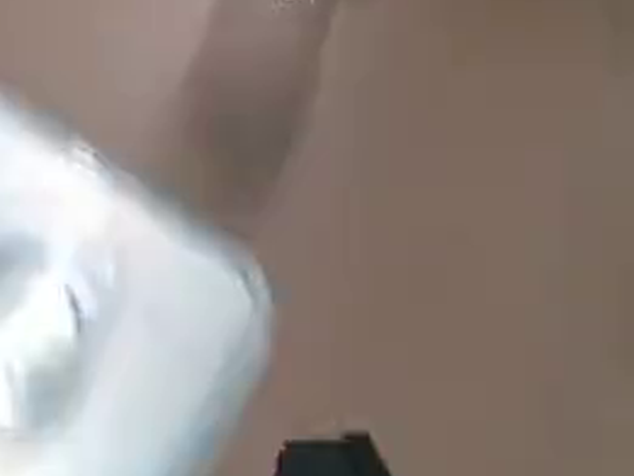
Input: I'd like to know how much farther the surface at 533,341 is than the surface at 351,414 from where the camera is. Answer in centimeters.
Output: The surface at 533,341 is farther by 6.3 cm.
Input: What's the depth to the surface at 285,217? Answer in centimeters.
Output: About 42.6 cm from the camera.
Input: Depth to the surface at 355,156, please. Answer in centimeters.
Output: It's about 46.4 cm away.
